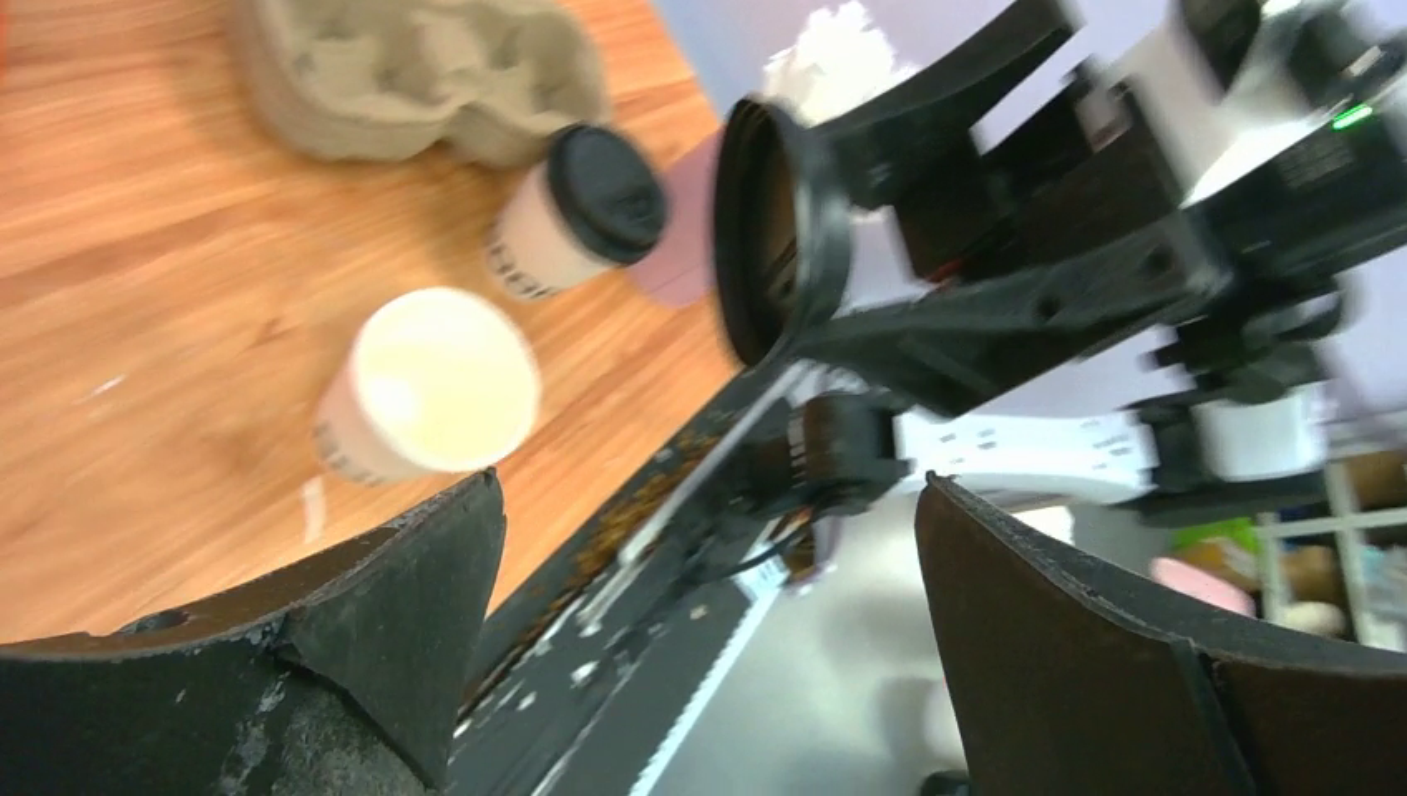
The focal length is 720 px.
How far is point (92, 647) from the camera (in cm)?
6.3
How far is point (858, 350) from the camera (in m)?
0.234
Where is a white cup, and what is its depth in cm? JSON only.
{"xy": [427, 410], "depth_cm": 33.5}
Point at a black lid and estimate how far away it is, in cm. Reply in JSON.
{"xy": [608, 194], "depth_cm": 43.2}
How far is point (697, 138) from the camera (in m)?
0.715
